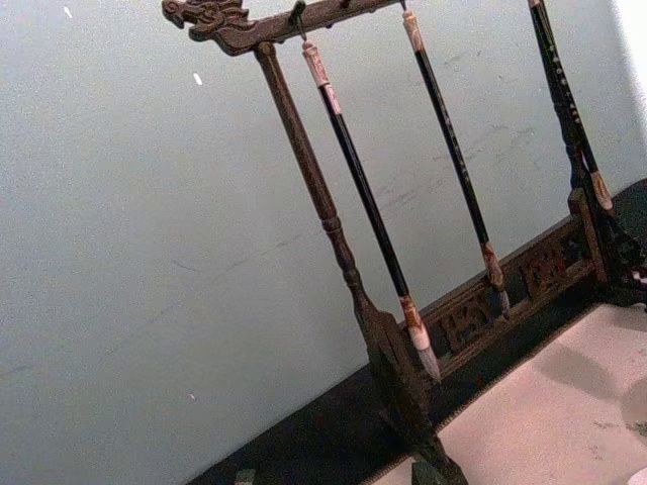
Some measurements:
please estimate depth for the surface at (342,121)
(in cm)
about 25.2 cm
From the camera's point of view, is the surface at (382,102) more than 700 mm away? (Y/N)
N
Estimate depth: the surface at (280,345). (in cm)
about 43.2 cm
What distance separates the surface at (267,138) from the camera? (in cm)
about 38.9 cm
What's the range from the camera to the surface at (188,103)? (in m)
about 0.359 m
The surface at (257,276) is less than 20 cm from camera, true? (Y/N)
N
